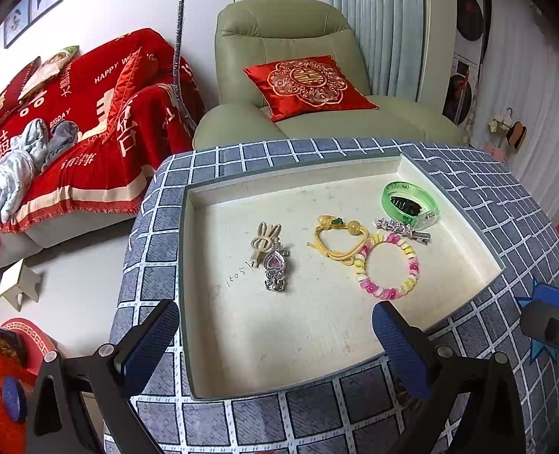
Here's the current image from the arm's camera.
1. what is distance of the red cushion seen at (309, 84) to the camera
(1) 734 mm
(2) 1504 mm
1
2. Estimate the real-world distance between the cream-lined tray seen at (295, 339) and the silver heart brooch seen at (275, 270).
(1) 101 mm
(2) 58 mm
2
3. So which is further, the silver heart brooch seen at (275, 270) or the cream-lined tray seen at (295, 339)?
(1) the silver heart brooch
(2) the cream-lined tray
1
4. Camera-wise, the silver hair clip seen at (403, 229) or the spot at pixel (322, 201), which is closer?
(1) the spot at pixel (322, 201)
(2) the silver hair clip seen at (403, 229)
2
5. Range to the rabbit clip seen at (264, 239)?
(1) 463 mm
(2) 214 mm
2
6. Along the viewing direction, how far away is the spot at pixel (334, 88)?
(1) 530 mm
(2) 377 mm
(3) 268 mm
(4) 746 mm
4
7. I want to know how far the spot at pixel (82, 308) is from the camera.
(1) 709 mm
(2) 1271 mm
1
